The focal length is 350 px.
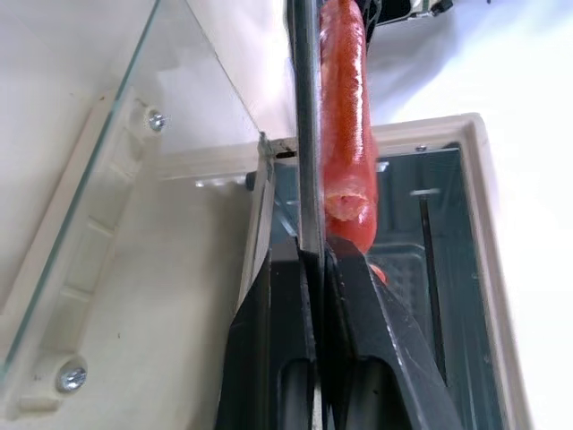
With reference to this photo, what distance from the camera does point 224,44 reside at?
333 millimetres

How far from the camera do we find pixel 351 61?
121 mm

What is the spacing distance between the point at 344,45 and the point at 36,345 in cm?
16.0

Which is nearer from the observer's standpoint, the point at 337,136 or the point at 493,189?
the point at 337,136

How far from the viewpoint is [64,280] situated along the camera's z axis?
14.7 centimetres

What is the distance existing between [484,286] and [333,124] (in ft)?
0.500

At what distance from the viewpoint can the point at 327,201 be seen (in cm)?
10.4

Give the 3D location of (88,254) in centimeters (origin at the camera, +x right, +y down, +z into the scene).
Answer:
(-8.9, 1.8, 16.0)

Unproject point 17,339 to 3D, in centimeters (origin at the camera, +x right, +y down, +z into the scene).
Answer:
(-9.6, 4.5, 12.6)

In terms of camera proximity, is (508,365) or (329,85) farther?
(508,365)

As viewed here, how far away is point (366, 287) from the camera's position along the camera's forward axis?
0.218ft

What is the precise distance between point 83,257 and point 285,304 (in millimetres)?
131

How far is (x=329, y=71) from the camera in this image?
0.122 meters

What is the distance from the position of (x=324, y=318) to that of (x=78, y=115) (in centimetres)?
15.5

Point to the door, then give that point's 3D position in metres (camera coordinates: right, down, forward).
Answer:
[98,215], at (-0.088, 0.000, 0.168)

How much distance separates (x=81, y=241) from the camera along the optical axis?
158mm

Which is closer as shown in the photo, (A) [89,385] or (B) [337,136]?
(B) [337,136]

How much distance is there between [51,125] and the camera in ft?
0.494
